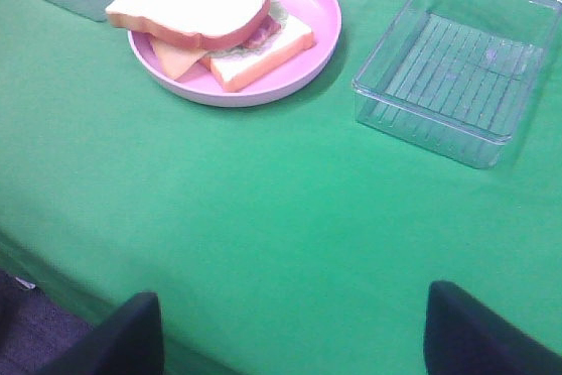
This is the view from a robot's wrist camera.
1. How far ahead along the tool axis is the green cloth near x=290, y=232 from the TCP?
25.5 centimetres.
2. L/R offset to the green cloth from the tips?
Right: 0.8 centimetres.
